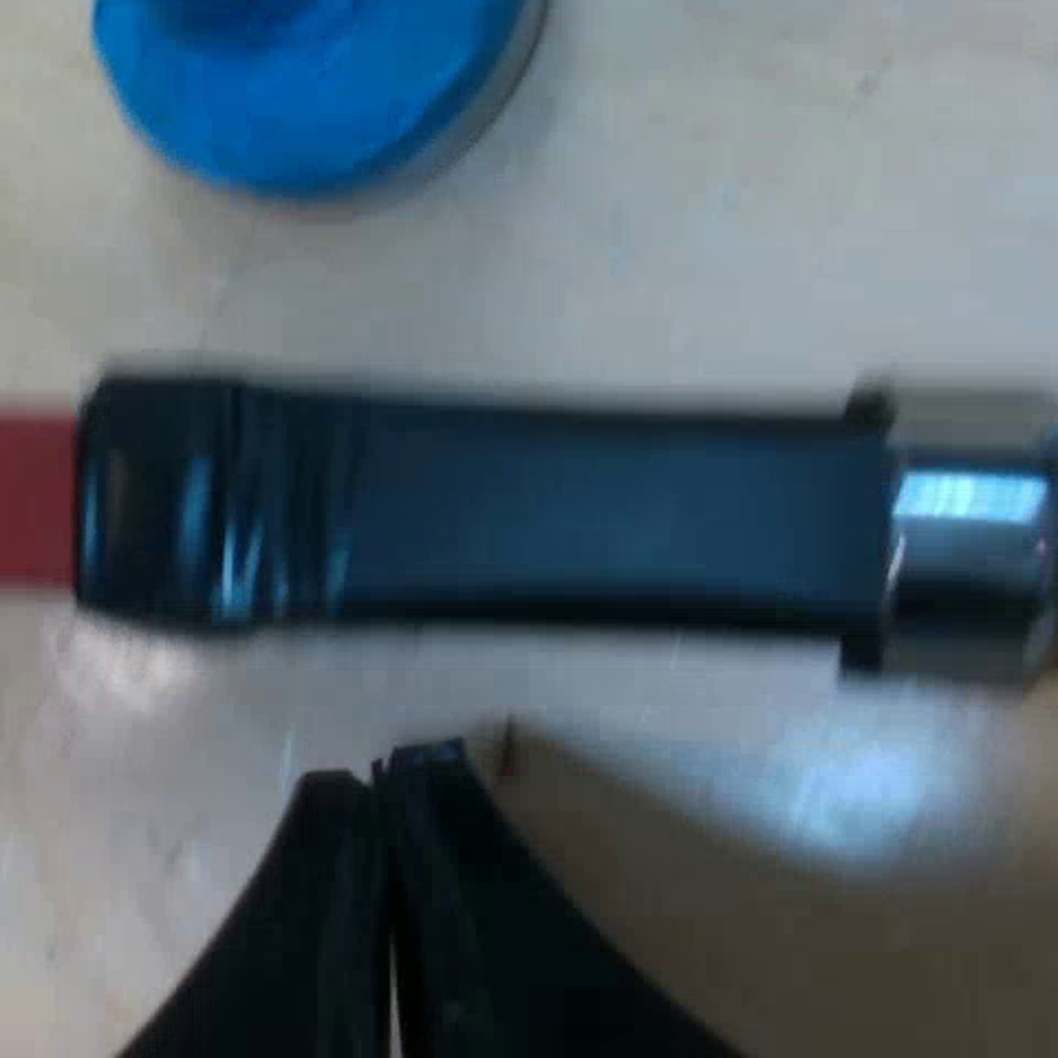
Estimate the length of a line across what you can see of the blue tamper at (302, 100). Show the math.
Real span ≈ 4.2 cm
Edges: (117, 100), (505, 100)
Span in pixels = 505 − 117 = 388 px
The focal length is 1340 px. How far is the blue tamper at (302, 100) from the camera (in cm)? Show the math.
Distance = focal length × real span / span in pixels = 1340 × 4.2 / 388 = 14.5 cm
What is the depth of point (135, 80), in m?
0.14
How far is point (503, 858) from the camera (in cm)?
9.1
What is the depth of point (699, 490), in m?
0.10
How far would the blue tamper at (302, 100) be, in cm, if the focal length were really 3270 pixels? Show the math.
Distance = focal length × real span / span in pixels = 3270 × 4.2 / 388 = 35.4 cm
